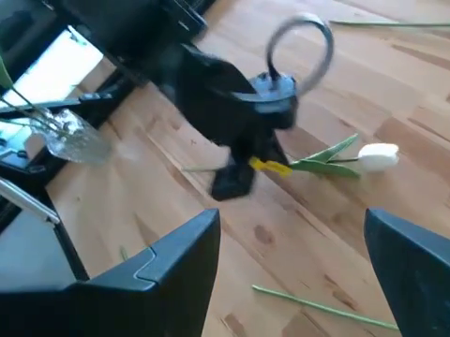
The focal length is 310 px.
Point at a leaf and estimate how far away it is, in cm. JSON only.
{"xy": [313, 167], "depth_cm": 42.0}
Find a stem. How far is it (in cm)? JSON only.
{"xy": [337, 313], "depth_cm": 34.5}
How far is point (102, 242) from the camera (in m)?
0.515
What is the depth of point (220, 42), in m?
0.599
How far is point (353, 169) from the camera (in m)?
0.403
